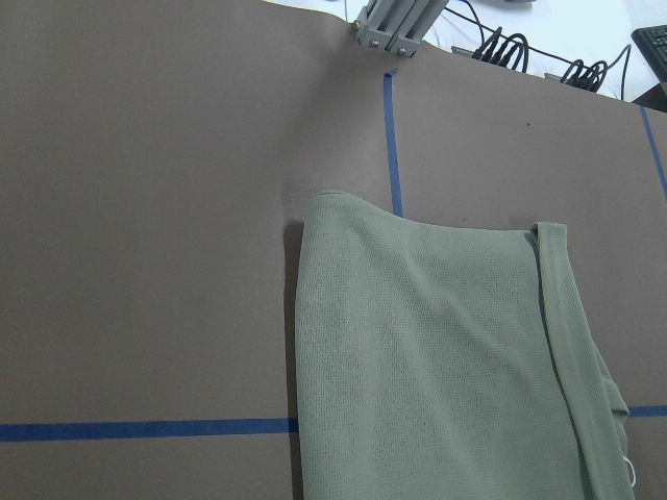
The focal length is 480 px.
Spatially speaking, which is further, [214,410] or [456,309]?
[456,309]

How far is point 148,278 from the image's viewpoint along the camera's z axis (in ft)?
1.150

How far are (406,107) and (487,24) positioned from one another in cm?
36.2

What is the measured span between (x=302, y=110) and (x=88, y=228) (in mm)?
215

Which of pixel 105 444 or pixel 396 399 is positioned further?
pixel 396 399

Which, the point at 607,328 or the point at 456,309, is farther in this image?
the point at 607,328

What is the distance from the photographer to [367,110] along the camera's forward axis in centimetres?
48.3

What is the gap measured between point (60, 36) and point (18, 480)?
330 millimetres

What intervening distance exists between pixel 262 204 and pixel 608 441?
37.1cm

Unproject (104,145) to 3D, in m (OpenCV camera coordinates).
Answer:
(-0.177, -0.083, 0.374)

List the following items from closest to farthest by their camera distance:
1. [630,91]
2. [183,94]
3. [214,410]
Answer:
[214,410] < [183,94] < [630,91]

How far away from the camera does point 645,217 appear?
0.589 metres

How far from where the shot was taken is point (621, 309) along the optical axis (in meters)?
0.519

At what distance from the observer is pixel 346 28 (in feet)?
1.679

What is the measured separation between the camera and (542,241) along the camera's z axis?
0.496 m

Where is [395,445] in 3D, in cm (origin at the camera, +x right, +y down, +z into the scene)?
(4.7, 14.7, 37.0)

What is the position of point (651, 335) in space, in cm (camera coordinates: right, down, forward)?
(34.3, 9.0, 52.1)

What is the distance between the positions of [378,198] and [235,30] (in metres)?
0.209

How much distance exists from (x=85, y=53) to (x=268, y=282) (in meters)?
0.240

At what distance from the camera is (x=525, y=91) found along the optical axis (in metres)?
0.587

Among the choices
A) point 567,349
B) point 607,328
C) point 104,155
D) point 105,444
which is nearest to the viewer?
point 105,444

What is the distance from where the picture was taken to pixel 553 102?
600 mm

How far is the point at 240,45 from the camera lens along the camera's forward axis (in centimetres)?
45.4
